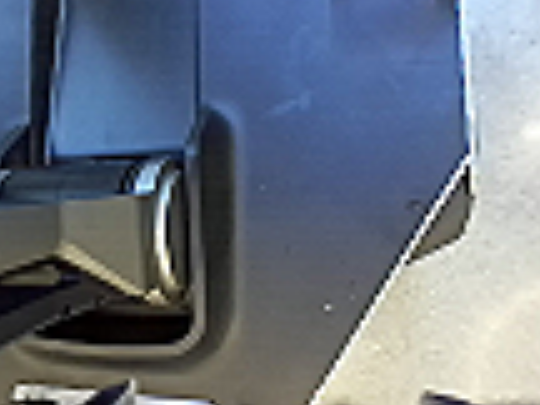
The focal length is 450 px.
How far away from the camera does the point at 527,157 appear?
0.651 m

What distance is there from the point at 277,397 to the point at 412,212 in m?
0.196

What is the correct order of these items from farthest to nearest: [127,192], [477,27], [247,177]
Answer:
[477,27]
[247,177]
[127,192]

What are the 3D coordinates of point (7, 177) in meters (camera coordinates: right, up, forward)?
(-0.237, 0.022, 0.382)

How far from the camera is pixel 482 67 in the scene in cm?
64.7

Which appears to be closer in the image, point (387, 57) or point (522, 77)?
point (387, 57)

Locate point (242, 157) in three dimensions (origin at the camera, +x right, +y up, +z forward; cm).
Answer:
(-2.6, 4.1, 41.2)

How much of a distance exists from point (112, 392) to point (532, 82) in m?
0.696

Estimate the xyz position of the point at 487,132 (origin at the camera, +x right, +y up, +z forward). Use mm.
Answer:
(291, 96, 653)

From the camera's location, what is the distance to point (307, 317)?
0.397m

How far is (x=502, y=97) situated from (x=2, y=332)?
0.655 meters

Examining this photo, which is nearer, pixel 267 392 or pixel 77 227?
pixel 77 227

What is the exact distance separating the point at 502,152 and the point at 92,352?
57.5cm

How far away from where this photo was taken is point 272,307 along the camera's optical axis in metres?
0.399

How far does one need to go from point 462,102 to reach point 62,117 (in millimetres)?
396

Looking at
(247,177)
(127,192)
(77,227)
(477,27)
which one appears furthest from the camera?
(477,27)

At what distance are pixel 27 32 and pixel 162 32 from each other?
163 mm

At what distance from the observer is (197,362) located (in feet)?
1.320

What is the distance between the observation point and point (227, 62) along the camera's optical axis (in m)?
0.424

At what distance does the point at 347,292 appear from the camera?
1.300 ft

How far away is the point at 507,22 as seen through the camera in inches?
25.58

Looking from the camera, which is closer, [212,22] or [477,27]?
[212,22]

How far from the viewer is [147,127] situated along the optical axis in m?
0.452
